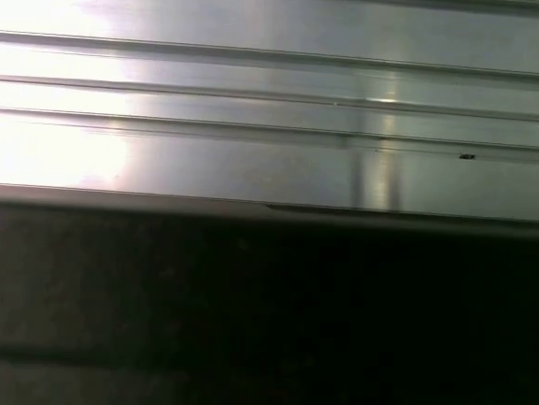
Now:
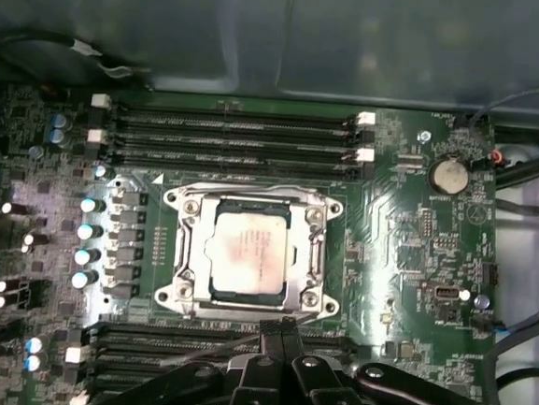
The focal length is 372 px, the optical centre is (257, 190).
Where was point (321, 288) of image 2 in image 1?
out of view
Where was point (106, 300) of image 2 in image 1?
out of view
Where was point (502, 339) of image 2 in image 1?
out of view
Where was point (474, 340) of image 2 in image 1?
out of view
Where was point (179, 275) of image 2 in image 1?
out of view
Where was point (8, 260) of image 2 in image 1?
out of view
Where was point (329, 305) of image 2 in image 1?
out of view
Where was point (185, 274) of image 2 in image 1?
out of view
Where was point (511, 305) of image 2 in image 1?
out of view
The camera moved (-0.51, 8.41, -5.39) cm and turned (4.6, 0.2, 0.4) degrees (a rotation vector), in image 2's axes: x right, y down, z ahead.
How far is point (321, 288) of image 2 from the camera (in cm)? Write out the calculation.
Same point in image 1: out of view, so can't triangulate
Depth by eye ~ 20.5 cm
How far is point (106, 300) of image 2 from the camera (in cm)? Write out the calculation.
Same point in image 1: out of view, so can't triangulate
Depth by eye ~ 20.6 cm
